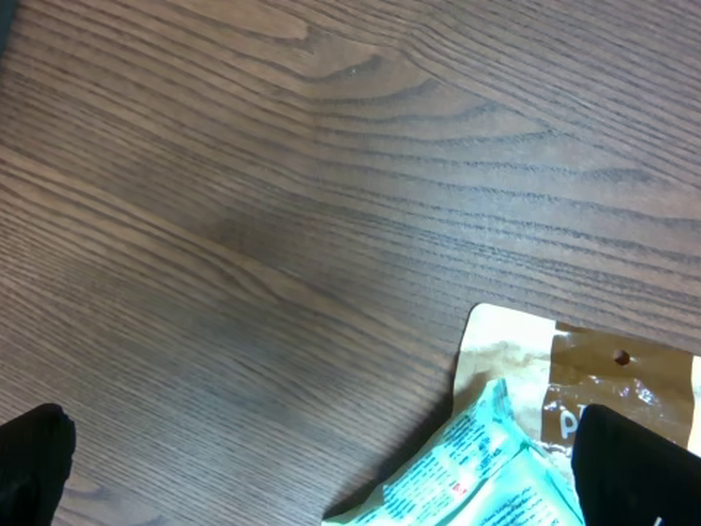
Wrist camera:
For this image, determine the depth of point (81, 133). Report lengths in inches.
Roughly 9.8 in
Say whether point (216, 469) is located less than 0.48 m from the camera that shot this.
Yes
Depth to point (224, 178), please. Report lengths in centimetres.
Roughly 25.1 cm
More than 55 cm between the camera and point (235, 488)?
No
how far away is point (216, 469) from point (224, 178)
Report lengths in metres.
Roughly 0.165 m
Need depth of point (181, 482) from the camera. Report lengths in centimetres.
Roughly 26.7 cm
